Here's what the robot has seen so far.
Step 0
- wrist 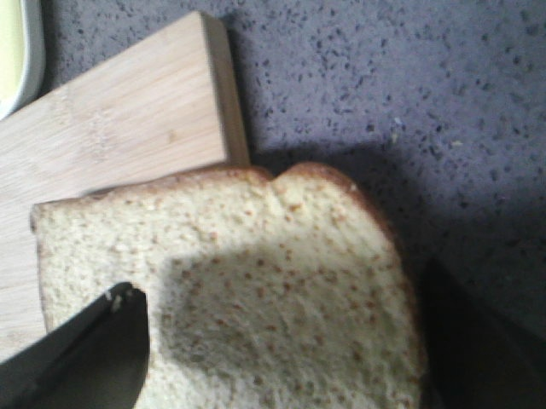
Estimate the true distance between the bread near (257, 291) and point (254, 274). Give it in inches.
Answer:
0.2 in
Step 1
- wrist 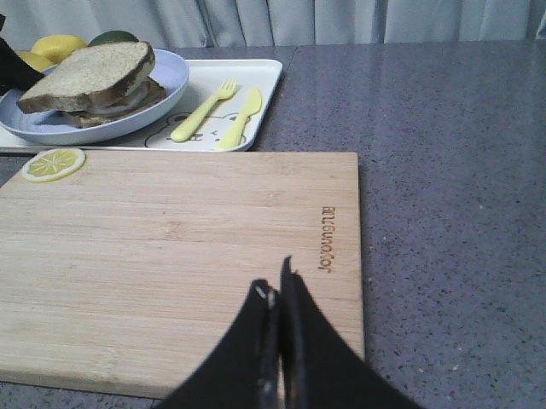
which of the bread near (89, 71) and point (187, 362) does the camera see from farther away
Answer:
The bread near (89, 71)
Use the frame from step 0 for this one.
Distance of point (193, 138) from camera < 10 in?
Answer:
Yes
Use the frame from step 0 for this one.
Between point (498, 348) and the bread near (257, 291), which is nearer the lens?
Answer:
Point (498, 348)
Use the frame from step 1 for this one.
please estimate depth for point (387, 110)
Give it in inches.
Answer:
19.6 in
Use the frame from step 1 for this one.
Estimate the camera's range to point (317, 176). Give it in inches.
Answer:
14.5 in
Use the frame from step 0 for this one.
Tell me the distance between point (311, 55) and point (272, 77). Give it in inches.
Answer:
0.7 in
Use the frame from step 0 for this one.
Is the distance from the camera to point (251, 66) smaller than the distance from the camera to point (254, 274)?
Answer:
No
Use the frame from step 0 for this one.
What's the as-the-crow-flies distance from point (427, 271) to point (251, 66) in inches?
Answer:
3.9 in
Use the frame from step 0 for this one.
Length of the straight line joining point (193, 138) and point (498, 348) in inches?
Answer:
4.5 in
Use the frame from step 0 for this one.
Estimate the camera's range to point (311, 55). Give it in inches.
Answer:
5.9 in
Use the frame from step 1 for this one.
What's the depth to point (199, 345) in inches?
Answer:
9.6 in
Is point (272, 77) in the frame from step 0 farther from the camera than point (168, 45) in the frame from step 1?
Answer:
No
